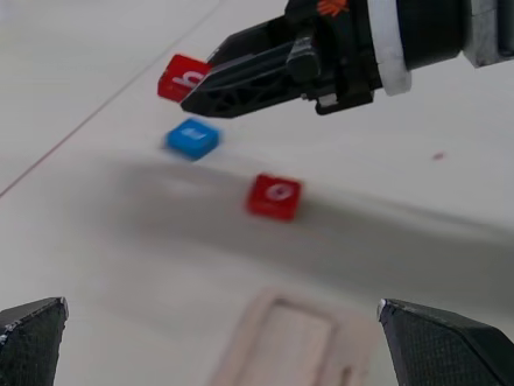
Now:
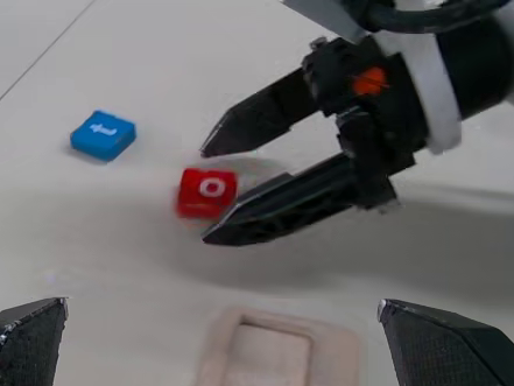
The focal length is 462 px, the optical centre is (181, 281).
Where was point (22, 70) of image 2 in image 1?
[135, 77]
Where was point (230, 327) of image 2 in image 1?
[264, 307]
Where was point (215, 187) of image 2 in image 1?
[282, 191]
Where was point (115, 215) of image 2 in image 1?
[192, 204]
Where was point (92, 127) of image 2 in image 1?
[184, 131]
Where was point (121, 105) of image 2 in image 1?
hidden
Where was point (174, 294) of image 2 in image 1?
[228, 273]
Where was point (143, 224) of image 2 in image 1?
[214, 215]
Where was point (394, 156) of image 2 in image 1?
moved
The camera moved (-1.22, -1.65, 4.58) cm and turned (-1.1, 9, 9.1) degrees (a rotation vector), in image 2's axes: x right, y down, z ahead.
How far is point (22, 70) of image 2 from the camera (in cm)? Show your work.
In image 1: (135, 77)
Lens distortion: small
Corrected for the turn = (135, 77) rotated by (1.1, -9, -9.1) degrees = (25, 75)
Shift in y = 75 - 70 = 5 px, too small to triangulate
Estimated depth ≈ 34.5 cm
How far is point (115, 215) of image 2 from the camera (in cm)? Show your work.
In image 1: (192, 204)
Lens distortion: small
Corrected for the turn = (192, 204) rotated by (1.1, -9, -9.1) degrees = (106, 199)
Shift in y = 199 - 215 = -16 px
Pixels from centre = 199 - 281 = -82 px
Depth = (focal length * move down - pixels from centre * move ahead) / shift = (462 * (-1.65) - (-82) * 4.58) / (-16) = (-762.3 - (-375.56)) / (-16) = -386.74 / (-16) = 24.2 cm
